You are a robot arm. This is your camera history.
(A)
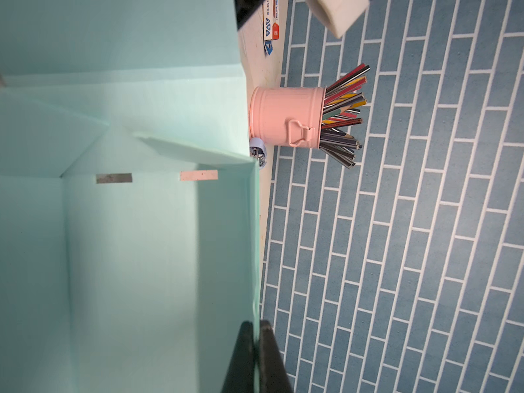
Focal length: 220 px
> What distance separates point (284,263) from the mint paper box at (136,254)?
~547 mm
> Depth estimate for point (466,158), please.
About 496 mm.
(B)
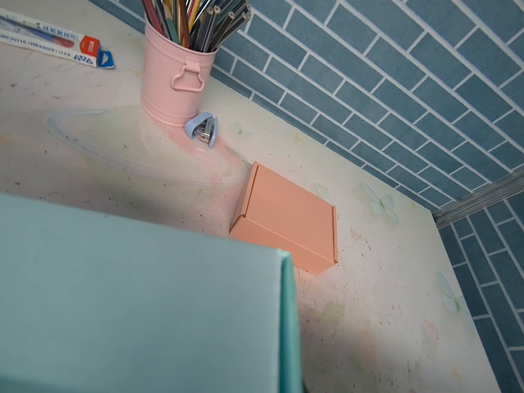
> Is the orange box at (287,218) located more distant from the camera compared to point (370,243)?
No
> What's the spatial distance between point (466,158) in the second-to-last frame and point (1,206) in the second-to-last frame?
They're about 684 mm apart.
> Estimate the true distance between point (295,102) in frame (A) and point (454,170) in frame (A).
It's about 402 mm.
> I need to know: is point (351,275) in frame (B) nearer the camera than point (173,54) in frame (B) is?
No
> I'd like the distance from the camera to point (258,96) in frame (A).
Maybe 378 mm.
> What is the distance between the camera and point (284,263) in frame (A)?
Roughly 627 mm from the viewpoint.
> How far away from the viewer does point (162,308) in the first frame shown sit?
Close to 115 mm.
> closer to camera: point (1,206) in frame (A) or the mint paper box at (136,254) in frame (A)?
point (1,206) in frame (A)
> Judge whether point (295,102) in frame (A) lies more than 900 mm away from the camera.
No
